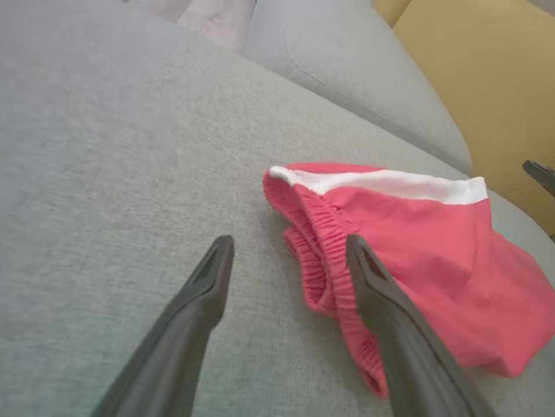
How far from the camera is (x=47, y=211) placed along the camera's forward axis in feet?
0.42

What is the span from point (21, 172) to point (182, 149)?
81mm

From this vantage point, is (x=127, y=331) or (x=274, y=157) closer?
(x=127, y=331)

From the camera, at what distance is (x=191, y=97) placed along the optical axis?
8.62 inches

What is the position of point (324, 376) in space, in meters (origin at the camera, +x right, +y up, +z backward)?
(0.024, -0.087, -0.140)

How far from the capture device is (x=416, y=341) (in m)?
0.06

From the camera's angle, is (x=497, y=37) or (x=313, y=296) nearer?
(x=313, y=296)

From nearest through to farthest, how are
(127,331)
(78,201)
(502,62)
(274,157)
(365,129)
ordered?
(127,331)
(78,201)
(274,157)
(365,129)
(502,62)

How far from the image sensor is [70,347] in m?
0.10

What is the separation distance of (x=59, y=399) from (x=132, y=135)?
0.14 metres

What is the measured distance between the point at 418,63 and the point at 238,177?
1.19m

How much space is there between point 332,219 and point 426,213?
0.12 m

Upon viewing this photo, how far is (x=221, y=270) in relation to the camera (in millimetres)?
88

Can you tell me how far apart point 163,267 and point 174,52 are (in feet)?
0.68

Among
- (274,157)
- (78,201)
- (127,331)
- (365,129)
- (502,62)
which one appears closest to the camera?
(127,331)

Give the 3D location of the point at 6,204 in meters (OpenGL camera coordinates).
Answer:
(-0.117, 0.002, -0.121)

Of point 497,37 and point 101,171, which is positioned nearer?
point 101,171

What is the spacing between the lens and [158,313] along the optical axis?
12.4cm

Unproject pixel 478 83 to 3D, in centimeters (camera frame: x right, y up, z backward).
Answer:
(58.3, 36.5, -79.4)

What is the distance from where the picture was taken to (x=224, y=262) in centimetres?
9.1

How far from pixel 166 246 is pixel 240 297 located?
0.04 metres

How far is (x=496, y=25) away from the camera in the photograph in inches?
31.83

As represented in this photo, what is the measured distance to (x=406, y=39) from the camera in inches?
48.05
